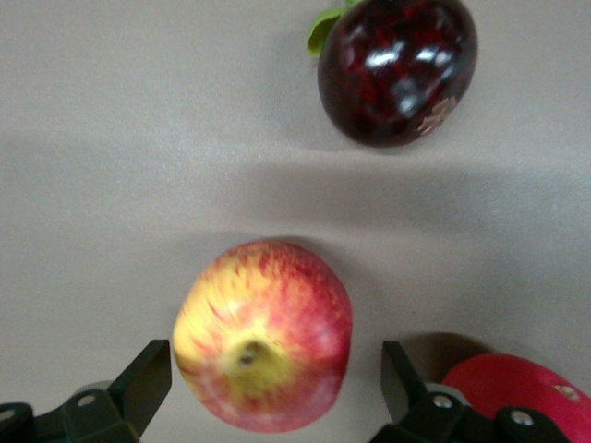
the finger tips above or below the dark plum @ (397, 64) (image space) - Below.
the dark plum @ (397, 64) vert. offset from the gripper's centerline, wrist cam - 12.2 centimetres up.
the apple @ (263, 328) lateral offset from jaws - 0.2 centimetres to the left.
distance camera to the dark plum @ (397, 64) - 12.5 centimetres.
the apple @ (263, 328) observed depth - 12.7 centimetres.
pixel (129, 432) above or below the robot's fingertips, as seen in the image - Below.
